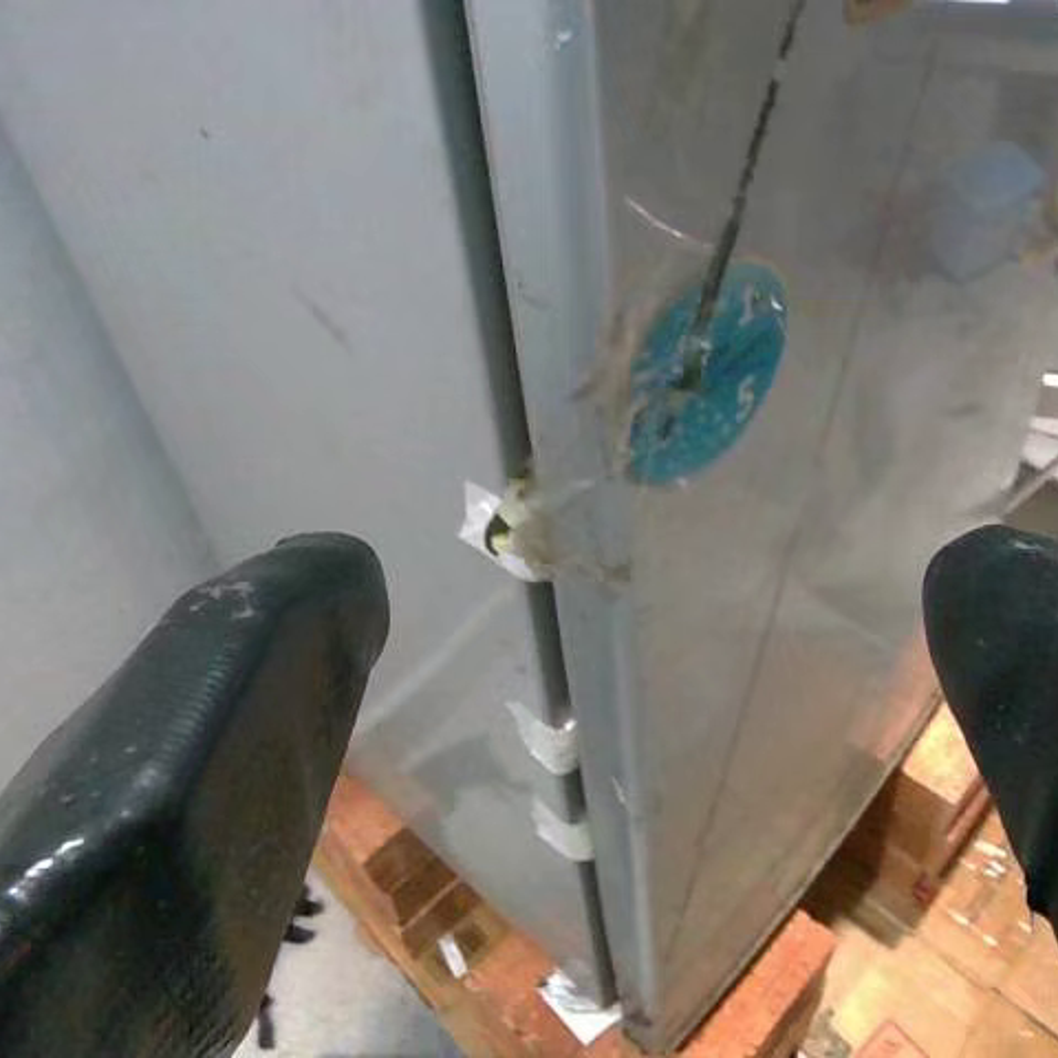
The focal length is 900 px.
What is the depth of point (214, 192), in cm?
32.1
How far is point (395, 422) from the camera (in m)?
0.31
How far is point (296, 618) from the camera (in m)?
0.08
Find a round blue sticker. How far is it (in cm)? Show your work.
Pixel: (695, 391)
Edge pixels: (648, 482), (757, 265)
Apparent size = sqrt((757 - 648)**2 + (482 - 265)**2) = 243 px
Physical size ~ 6.9 cm
Depth = focal length * physical size / apparent size = 900 * 6.9 / 243 = 25.6 cm
